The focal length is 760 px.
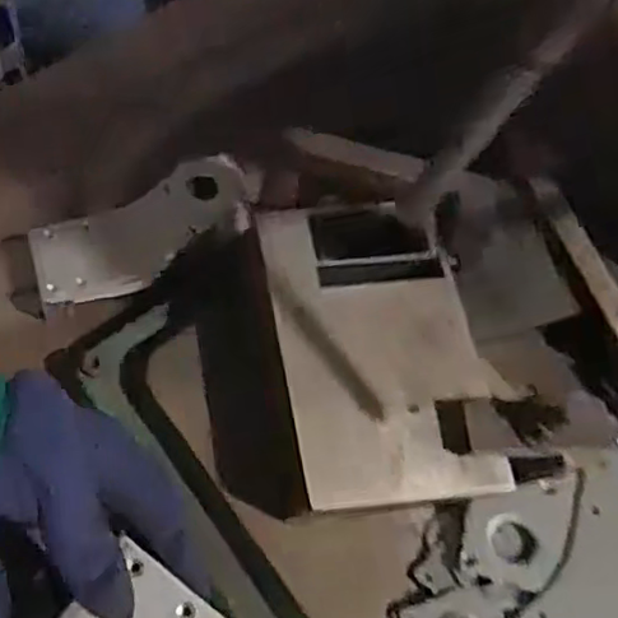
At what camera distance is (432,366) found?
0.484 meters

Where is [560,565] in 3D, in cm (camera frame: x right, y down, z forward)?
(13.6, 14.5, 50.3)

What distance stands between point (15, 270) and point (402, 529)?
34.6 centimetres

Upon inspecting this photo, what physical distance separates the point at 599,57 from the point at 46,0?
0.646 metres

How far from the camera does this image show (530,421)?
0.459 meters

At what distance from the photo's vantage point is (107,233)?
0.559 metres

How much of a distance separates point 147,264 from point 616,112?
1.461 ft

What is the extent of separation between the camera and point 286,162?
0.508m

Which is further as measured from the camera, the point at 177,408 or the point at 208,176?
the point at 208,176

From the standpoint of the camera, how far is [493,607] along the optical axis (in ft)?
1.627

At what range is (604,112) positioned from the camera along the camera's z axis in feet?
2.431

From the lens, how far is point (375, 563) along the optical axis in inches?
20.23

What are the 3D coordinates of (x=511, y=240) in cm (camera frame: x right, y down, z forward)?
(13.5, -5.1, 58.1)

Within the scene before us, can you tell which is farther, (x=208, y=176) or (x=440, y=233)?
(x=208, y=176)

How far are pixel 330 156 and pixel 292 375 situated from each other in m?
0.147

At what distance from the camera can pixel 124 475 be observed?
374 mm

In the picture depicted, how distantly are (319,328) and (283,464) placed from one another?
121 mm

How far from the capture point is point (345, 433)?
1.523 feet

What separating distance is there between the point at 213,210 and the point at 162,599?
0.309 metres

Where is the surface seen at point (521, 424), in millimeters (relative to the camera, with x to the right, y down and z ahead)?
(109, 60, 461)
